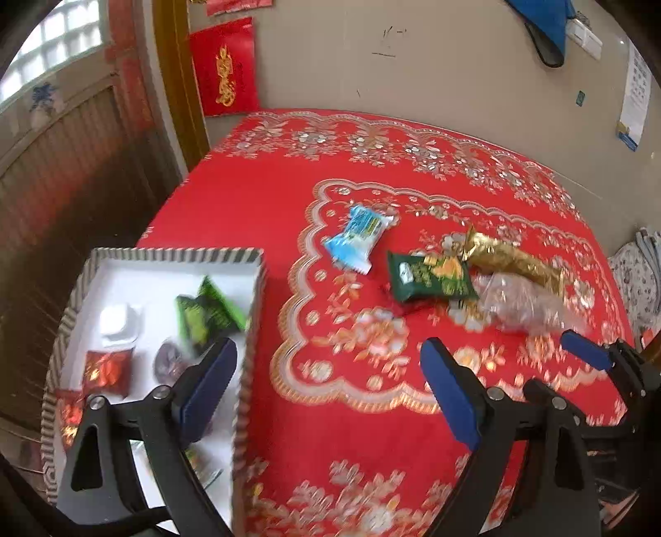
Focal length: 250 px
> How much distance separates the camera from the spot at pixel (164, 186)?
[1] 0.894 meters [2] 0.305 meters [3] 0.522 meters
3
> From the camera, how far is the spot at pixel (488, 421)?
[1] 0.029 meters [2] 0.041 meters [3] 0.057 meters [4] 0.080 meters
3
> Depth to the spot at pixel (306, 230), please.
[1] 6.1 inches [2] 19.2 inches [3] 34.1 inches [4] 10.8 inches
4
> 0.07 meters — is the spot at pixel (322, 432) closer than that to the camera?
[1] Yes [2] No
2
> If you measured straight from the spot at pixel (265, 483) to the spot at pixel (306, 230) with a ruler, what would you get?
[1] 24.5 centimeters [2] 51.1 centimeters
1
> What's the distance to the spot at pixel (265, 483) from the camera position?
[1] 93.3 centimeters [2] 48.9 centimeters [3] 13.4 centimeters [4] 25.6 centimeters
3
